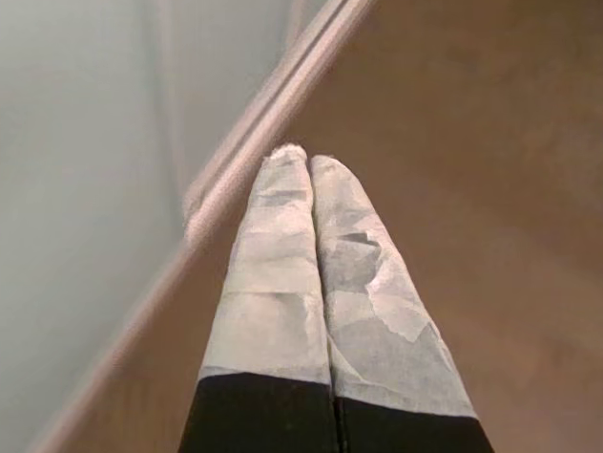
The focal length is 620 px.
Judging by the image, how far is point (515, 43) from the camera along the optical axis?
1.356 m

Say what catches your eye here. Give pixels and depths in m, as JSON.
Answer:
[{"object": "wooden floor", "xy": [589, 242], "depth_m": 1.220}]

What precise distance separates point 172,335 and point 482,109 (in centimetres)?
79.1

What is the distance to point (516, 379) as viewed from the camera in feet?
3.482

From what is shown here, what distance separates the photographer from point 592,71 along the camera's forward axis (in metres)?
1.359

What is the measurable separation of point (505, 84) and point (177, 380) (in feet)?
2.968

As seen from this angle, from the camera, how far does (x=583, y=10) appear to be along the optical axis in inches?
55.70

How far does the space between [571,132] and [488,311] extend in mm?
461

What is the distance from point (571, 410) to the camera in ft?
3.513

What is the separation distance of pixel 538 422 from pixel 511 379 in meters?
0.076

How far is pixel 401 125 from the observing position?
1.262m

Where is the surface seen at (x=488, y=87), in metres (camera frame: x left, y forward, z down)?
(-0.392, 1.319, -0.294)

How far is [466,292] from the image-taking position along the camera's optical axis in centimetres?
111.7

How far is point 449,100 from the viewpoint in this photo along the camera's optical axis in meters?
1.305

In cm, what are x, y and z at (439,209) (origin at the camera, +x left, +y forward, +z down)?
(-25.6, 118.2, -3.2)
